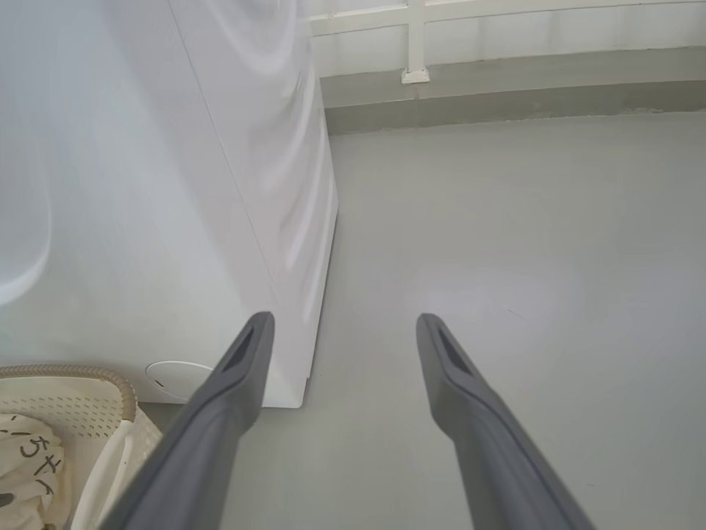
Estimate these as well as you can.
what is distance of point (x=694, y=333) to the camera
Report lengths in centimeters. No need to be exact.
Answer:
46
For this image, determine the depth of the white washing machine at (x=122, y=184). Report lengths in centimeters. No need to be exact.
Answer:
21
How far off is point (x=37, y=157) from whoever took this picture, in centimeters? No need to be exact.
Answer:
22
Point (x=194, y=462) or point (x=9, y=128): which one is nearer the camera?
Answer:
point (x=194, y=462)
Which lies at a shorter distance from the camera: point (x=466, y=47) or point (x=298, y=351)?
Answer:
point (x=298, y=351)
The white washing machine at (x=122, y=184) to point (x=194, y=462), how far, in centimeters? No need to be exact.
Answer:
21
Find the depth of point (x=171, y=66). Report lengths in centimeters. No need to be exact.
Answer:
20
